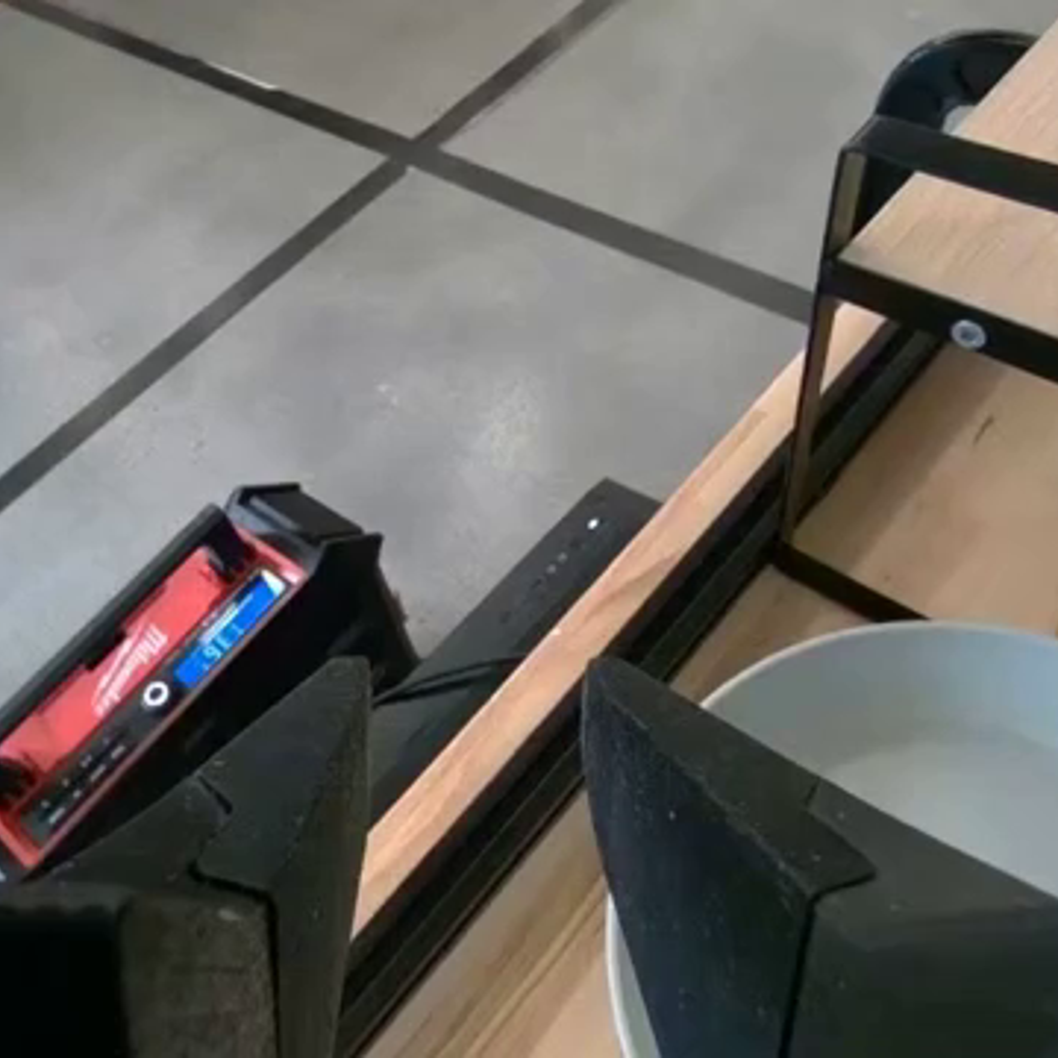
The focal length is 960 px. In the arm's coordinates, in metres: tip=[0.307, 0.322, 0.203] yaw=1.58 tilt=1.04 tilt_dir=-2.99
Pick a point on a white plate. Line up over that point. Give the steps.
White plate: pixel (994, 733)
Where the gripper would land: (610, 1049)
Gap right in the image ≈ 0.128 m
Gap up in the image ≈ 0.082 m
Image right, in the arm's axes = (cos(yaw), sin(yaw)) = (cos(1.58), sin(1.58)) = (-0.009, 1.000)
Image up, in the arm's axes = (-sin(yaw), cos(yaw)) = (-1.000, -0.009)
Move = gap right · image right + gap up · image up = 0.128 · (-0.009, 1.000) + 0.082 · (-1.000, -0.009) = (-0.083, 0.127) m
New position = tip + move = (0.307, 0.322) + (-0.083, 0.127) = (0.224, 0.449) m
Length of the move = √((-0.083)² + 0.127²) = 0.152 m
Lined up before moving (within 0.02 m)? 0.152 ≥ 0.02, so no
